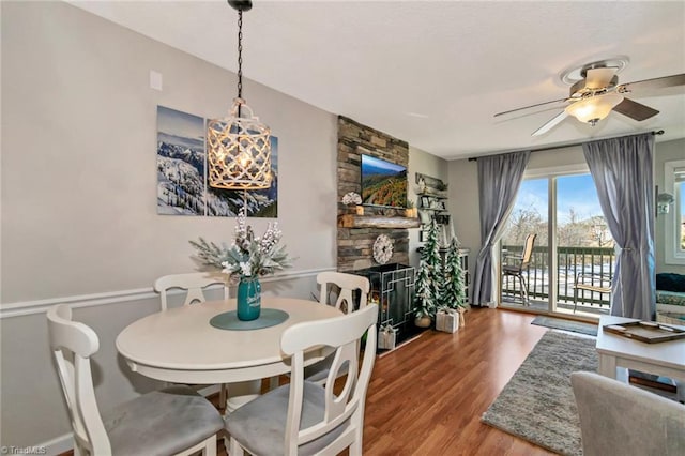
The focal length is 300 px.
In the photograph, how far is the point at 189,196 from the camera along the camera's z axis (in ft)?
7.27

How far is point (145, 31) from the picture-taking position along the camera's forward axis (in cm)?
196

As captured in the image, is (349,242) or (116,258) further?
(349,242)

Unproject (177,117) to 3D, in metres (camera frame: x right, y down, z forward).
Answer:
(-1.17, -0.78, 2.15)

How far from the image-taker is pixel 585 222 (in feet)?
14.8

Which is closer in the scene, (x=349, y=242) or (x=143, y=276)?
(x=143, y=276)

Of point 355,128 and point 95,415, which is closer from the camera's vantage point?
point 95,415

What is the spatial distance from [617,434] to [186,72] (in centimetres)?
296

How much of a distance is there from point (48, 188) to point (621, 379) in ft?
12.5

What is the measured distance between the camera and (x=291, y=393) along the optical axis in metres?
1.04

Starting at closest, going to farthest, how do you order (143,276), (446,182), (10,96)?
(10,96) < (143,276) < (446,182)

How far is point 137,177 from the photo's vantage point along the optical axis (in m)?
1.98

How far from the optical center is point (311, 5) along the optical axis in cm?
168

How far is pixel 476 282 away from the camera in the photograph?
5.19 metres

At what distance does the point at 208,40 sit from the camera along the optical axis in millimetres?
2035

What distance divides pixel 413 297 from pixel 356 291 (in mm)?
1104

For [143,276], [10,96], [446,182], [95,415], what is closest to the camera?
[95,415]

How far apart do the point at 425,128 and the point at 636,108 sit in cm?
198

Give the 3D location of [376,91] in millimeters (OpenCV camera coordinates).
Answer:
(306, -1238, 2756)

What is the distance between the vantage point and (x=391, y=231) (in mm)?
4129

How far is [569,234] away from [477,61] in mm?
3718

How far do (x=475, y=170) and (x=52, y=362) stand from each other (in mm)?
5698

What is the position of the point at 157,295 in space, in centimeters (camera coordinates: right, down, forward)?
(-127, 47, 210)
